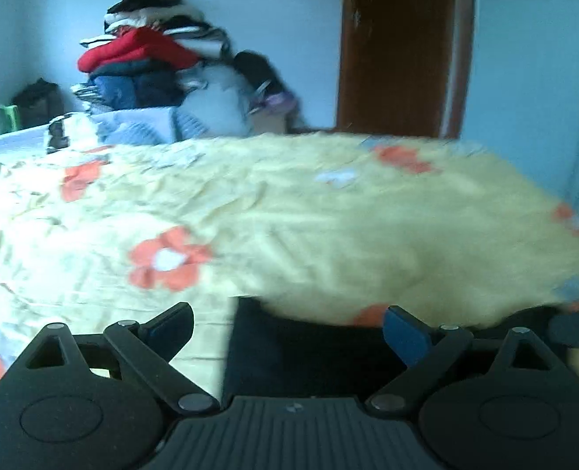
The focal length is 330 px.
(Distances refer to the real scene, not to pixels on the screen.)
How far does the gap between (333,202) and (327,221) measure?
46 mm

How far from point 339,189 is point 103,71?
167.2 cm

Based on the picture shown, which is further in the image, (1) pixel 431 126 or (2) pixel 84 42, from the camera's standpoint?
(1) pixel 431 126

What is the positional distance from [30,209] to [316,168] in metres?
0.455

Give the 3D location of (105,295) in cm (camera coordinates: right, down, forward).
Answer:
(-17.0, 5.6, 26.3)

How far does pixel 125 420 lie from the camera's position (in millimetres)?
50

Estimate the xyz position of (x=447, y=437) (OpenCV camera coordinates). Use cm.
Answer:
(2.9, 3.7, 4.6)

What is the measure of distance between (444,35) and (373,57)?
2.069 ft

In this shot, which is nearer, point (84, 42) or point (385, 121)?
point (84, 42)

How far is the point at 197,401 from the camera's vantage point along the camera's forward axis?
0.200 ft

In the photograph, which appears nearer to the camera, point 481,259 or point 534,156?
point 481,259

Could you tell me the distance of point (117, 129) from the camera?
0.803 metres

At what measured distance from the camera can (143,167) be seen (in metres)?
0.505

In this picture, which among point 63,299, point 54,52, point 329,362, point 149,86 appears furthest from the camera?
point 54,52

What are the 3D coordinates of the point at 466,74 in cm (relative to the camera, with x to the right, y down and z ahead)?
(77.2, -69.9, 114.9)

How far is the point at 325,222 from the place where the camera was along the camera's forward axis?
0.365 meters

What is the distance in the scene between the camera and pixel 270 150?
552 millimetres

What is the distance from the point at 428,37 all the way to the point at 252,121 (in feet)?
4.863

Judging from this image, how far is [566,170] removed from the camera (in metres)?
0.707

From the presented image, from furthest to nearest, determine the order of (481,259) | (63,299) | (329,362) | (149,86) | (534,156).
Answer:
(149,86), (534,156), (481,259), (63,299), (329,362)

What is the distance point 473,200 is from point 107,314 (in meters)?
0.466

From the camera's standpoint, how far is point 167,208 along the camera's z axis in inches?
15.29

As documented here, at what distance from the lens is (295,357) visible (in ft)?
0.638
